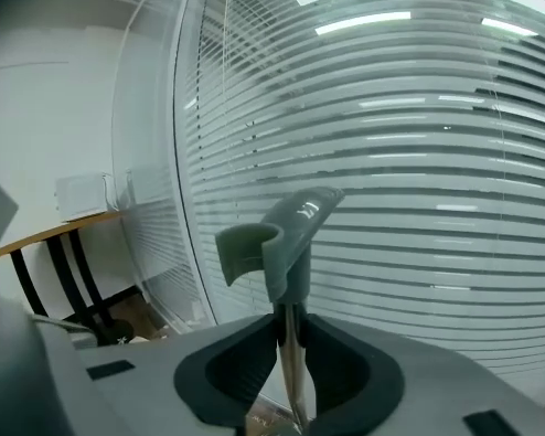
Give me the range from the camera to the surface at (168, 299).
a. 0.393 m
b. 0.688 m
b

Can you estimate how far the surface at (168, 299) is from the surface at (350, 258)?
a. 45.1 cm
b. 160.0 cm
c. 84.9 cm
c

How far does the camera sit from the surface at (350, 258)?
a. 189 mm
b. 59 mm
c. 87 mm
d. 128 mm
a

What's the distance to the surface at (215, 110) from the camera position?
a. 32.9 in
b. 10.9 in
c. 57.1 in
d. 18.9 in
b

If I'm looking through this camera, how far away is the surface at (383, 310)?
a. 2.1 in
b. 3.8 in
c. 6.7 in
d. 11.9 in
c

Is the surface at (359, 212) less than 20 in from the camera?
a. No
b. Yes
b

